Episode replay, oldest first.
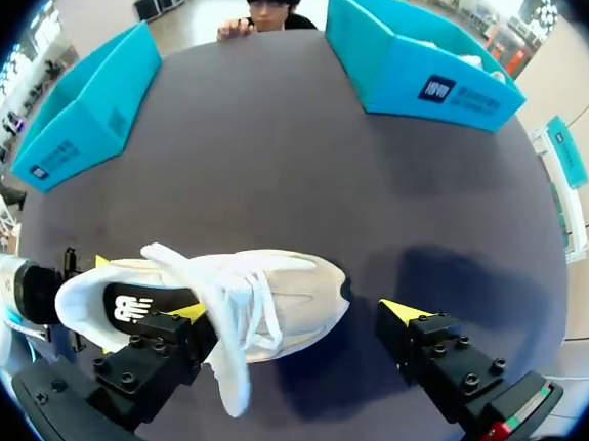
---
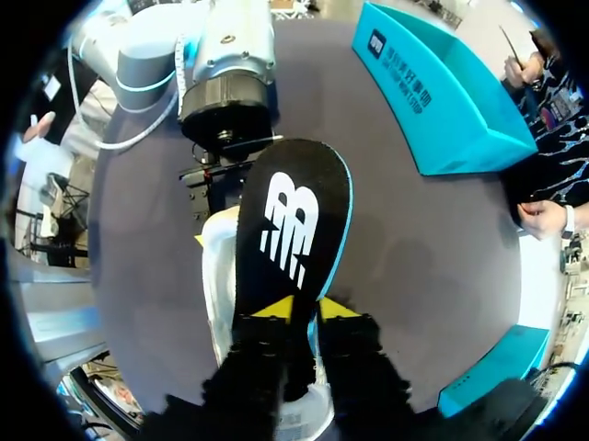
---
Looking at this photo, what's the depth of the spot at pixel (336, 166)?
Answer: approx. 0.091 m
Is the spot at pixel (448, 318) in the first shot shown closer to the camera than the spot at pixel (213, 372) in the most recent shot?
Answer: yep
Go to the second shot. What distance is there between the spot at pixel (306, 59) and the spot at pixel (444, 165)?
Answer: approx. 0.321 m
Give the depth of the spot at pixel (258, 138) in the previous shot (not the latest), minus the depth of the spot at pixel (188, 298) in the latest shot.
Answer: 0.066 m
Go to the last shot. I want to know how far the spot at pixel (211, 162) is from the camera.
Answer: approx. 0.167 m
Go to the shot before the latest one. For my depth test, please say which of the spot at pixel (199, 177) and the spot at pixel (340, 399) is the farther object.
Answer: the spot at pixel (199, 177)
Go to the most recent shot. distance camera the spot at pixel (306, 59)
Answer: approx. 0.281 m
